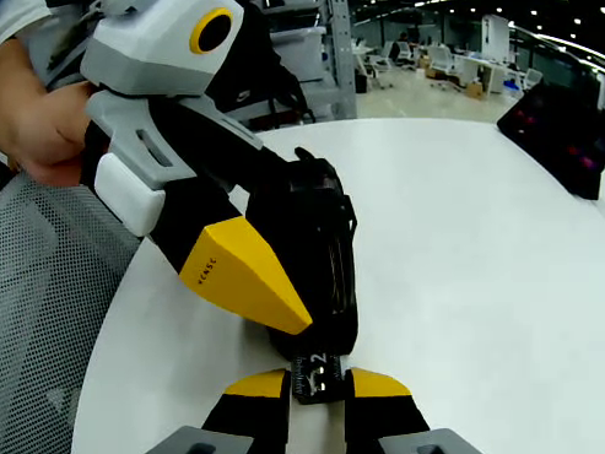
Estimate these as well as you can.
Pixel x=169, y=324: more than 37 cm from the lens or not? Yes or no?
No.
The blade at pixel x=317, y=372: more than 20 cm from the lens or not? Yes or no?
No.
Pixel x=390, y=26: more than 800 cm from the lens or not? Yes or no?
No.
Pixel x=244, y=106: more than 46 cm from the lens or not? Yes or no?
Yes.
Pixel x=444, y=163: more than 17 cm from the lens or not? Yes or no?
Yes.
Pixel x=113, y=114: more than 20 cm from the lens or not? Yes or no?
No.
